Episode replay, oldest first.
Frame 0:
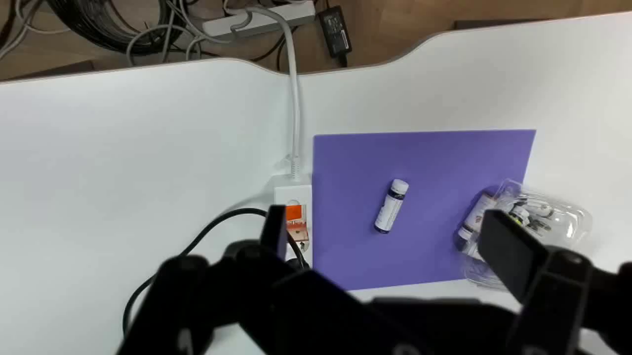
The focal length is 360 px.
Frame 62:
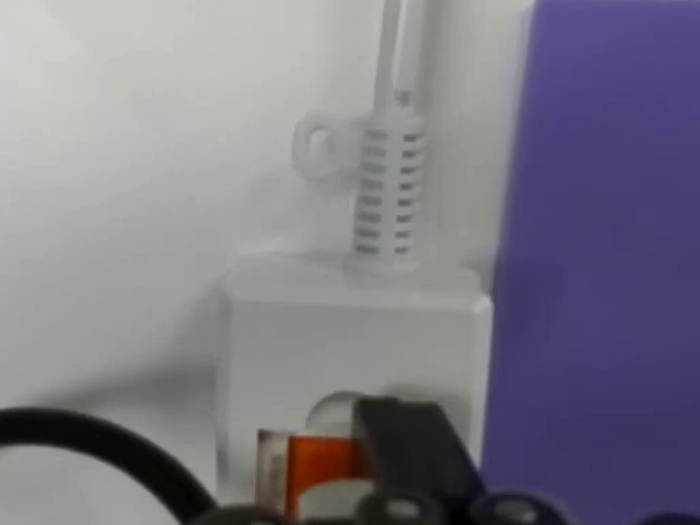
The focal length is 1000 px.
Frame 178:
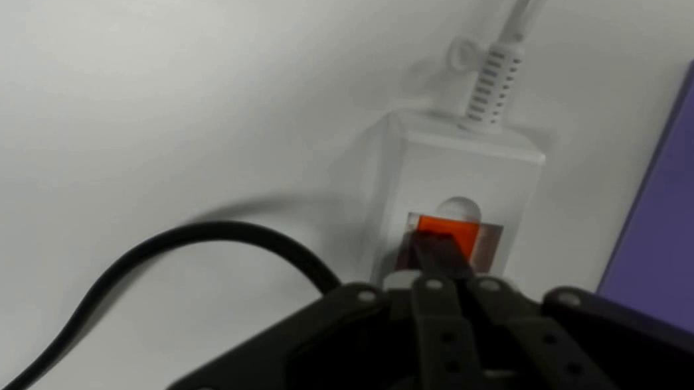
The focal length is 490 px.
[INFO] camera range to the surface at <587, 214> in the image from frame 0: 57.0 centimeters
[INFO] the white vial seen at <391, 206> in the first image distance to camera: 50.3 centimeters
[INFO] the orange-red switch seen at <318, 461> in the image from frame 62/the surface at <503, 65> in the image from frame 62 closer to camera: the orange-red switch seen at <318, 461> in the image from frame 62
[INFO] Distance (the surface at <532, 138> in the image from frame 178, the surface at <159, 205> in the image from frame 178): 15.6 centimeters
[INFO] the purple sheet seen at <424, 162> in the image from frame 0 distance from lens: 51.3 centimeters
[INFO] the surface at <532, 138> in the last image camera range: 19.7 centimeters
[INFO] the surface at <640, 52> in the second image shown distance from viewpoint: 21.3 centimeters
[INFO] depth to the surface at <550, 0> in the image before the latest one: 21.1 centimeters
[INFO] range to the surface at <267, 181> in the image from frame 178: 20.0 centimeters
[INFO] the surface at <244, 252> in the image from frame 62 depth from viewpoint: 21.8 centimeters
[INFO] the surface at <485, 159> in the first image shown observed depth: 52.6 centimeters
